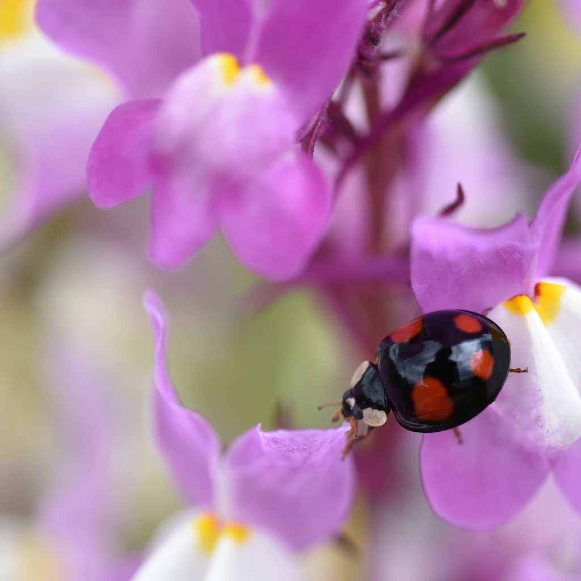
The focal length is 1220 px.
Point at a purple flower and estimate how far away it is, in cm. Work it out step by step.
Position in the image: (244, 488)
Edge pixels: (144, 302), (310, 543)
Apparent size = √((310 − 144)² + (543 − 302)²) = 293 px
Real size ≈ 1.1 cm
Depth = focal length × real size / apparent size = 1220 × 1.1 / 293 = 4.6 cm
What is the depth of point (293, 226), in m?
0.040
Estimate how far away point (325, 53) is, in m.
0.039
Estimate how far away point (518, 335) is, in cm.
4.0
